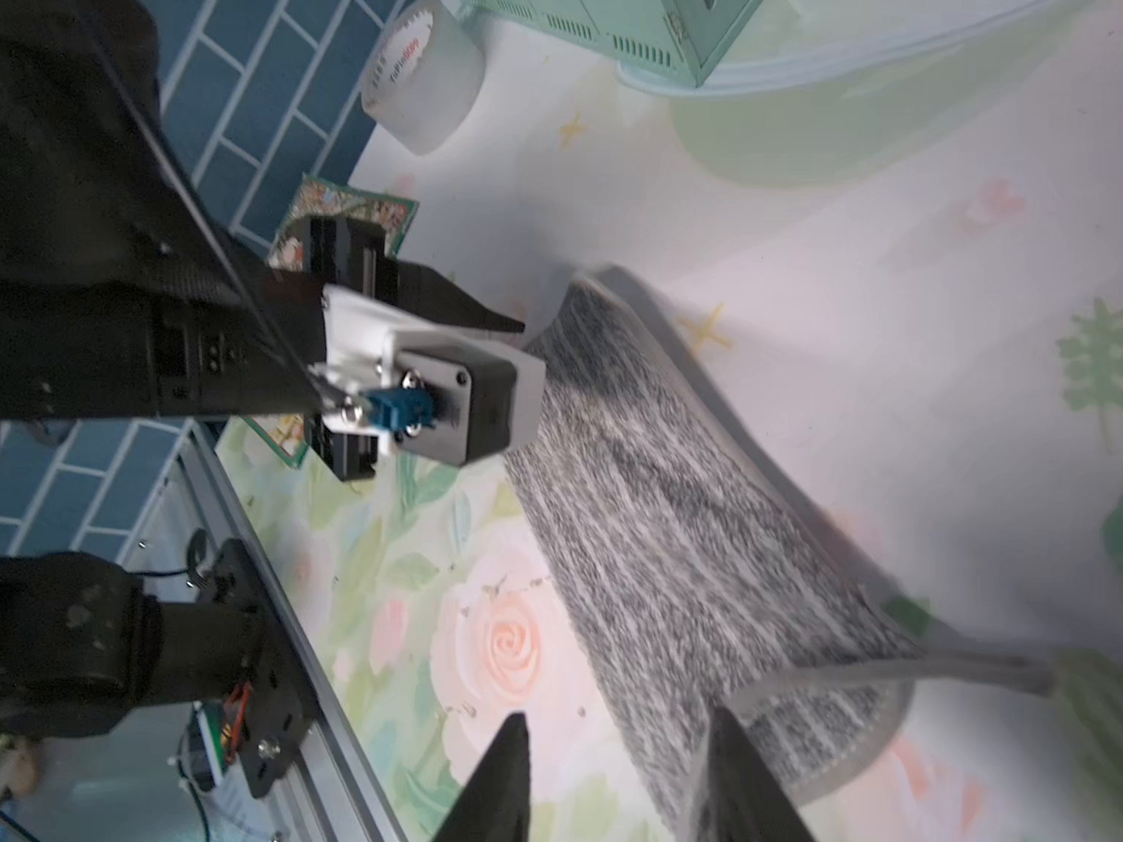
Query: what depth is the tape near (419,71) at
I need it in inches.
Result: Approx. 14.5 inches.
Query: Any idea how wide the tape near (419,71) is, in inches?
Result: Approx. 3.8 inches.
